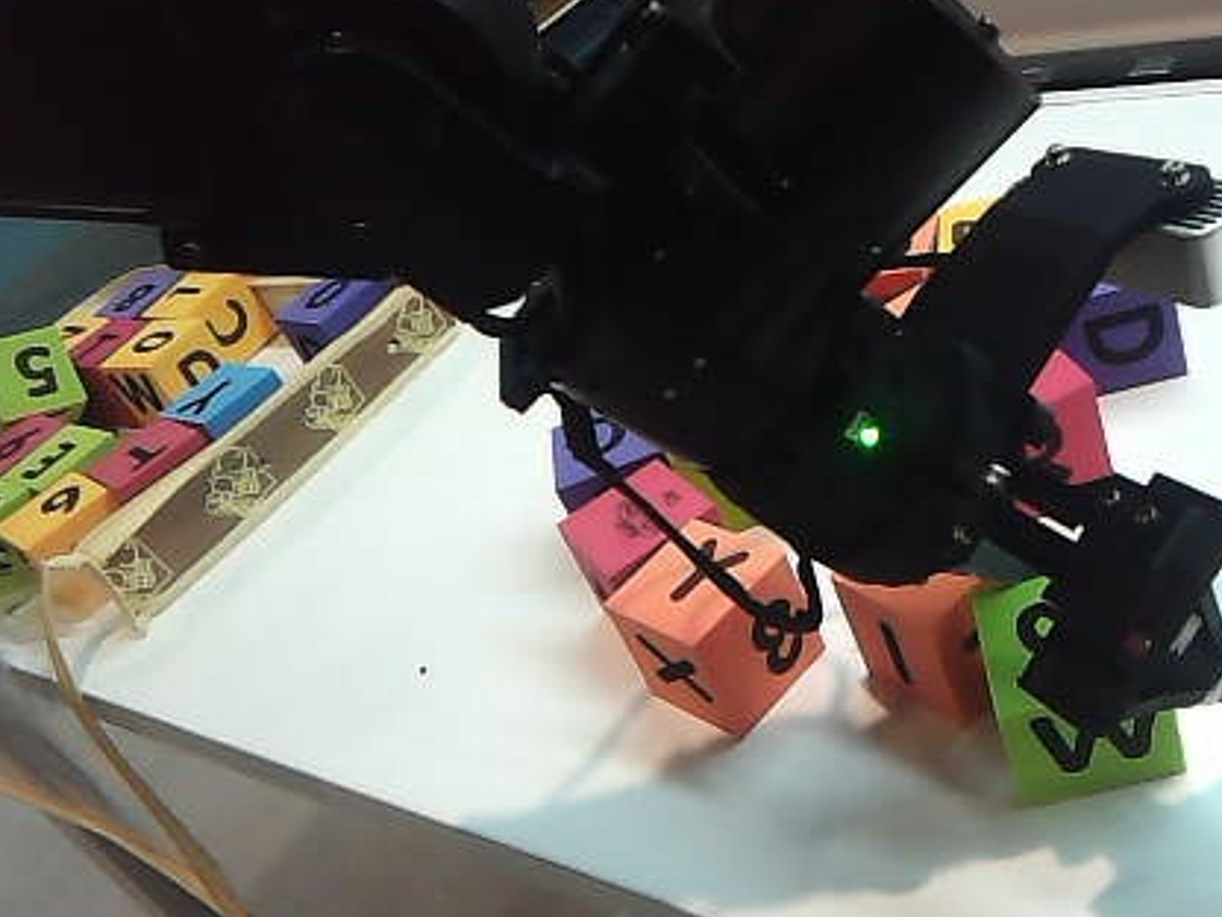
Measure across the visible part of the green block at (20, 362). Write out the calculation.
Real size ≈ 4.9 cm
Opposite edges: (14, 337), (33, 411)
Size in pixels = sqrt((33 - 14)^2 + (411 - 337)^2) = 76 px
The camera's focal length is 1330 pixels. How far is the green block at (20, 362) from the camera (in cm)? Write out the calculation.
Distance from the camera = focal length * real size / size in pixels = 1330 * 4.9 / 76 = 85.8 cm
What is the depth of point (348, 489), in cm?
72.0
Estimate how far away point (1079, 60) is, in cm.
83.6
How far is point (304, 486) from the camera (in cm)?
73.7
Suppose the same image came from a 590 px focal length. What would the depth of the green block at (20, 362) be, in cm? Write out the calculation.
Distance from the camera = focal length * real size / size in pixels = 590 * 4.9 / 76 = 38.0 cm
